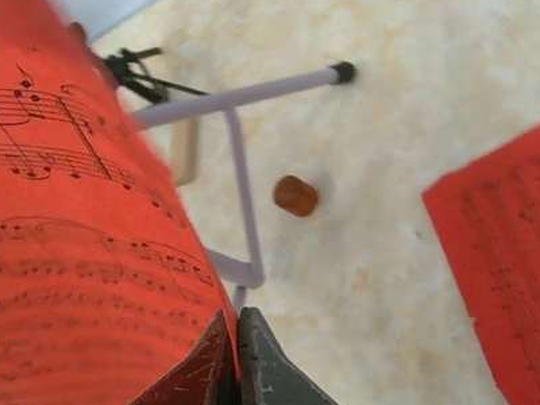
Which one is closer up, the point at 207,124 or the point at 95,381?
The point at 95,381 is nearer.
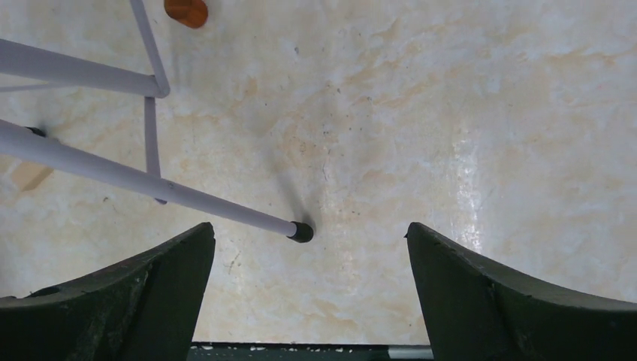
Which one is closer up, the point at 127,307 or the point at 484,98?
The point at 127,307 is nearer.
